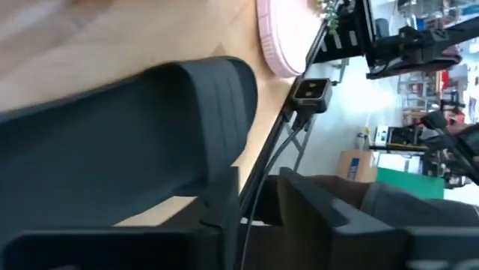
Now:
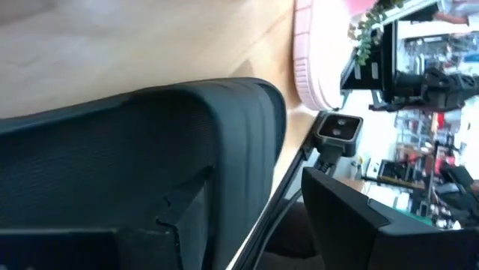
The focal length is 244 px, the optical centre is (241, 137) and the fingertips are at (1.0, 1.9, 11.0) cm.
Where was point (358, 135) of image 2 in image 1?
[326, 93]
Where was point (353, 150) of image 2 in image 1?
[324, 106]
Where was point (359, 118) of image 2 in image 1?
[326, 79]
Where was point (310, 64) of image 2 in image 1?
[274, 39]
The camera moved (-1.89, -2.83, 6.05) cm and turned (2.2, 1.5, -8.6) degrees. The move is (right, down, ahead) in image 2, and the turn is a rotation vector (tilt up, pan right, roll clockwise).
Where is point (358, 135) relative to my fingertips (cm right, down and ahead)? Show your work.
Match in image 1: (326, 93)
Lens distortion: small
Without the rotation = (326, 93) rotated by (-2.2, -1.5, 8.6) degrees = (323, 115)
Parallax in x = 323 - 358 = -35 px
Pixels from centre = 323 - 241 = 82 px
Depth = (focal length * move right - pixels from centre * move ahead) / parallax = (244 * (-1.89) - 82 * 6.05) / (-35) = (-461.16 - 496.1) / (-35) = -957.26 / (-35) = 27.4 cm
Right of the camera = (x - centre x) * depth / focal length = (358 - 241) * 27.4 / 244 = 13.1 cm
Down from the camera = (y - centre y) * depth / focal length = (135 - 137) * 27.4 / 244 = -0.2 cm
From the fingertips = (right, down, depth) - fingertips = (13.1, -0.2, 27.4) - (1.0, 1.9, 11.0) = (12.1, -2.1, 16.4) cm
If I closed now, would that point be between the fingertips? no
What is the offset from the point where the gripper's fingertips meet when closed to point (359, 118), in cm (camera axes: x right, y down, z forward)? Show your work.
Match in image 1: (326, 79)
Lens distortion: small
Without the rotation = (326, 79) rotated by (-2.2, -1.5, 8.6) degrees = (325, 102)
Parallax in x = 325 - 359 = -34 px
Pixels from centre = 325 - 241 = 84 px
Depth = (focal length * move right - pixels from centre * move ahead) / parallax = (244 * (-1.89) - 84 * 6.05) / (-34) = (-461.16 - 508.2) / (-34) = -969.36 / (-34) = 28.5 cm
Right of the camera: about 14.0 cm
Down from the camera: about -2.2 cm
From the fingertips = (right, down, depth) - fingertips = (14.0, -2.2, 28.5) - (1.0, 1.9, 11.0) = (13.0, -4.1, 17.5) cm
If I closed now, would that point be between the fingertips? no
